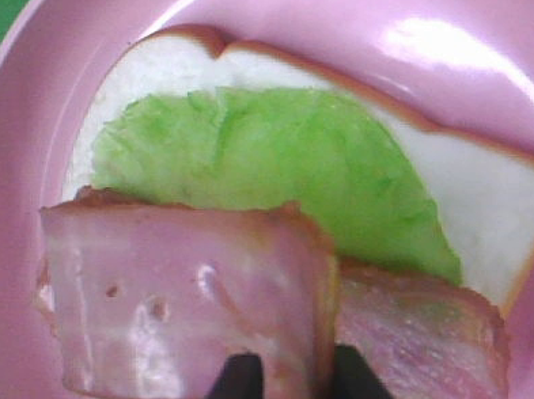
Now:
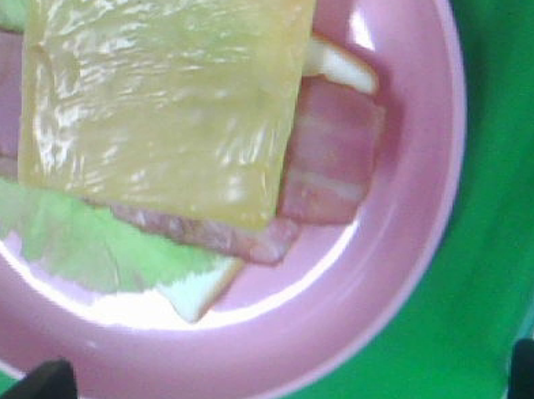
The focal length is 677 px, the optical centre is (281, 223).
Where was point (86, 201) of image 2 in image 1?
hidden
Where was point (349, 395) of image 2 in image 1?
out of view
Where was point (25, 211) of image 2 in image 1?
hidden
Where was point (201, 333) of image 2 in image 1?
out of view
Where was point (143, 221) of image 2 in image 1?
out of view
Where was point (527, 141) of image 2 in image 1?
out of view
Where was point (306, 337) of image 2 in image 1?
out of view
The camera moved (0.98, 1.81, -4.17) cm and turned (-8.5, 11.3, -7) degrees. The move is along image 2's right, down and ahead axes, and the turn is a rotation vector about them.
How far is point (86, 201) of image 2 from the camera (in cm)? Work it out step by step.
Match in image 1: hidden, so can't triangulate
Depth by eye: about 22.4 cm
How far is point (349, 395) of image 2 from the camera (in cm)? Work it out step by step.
Match in image 1: out of view, so can't triangulate
Depth by eye: about 25.9 cm
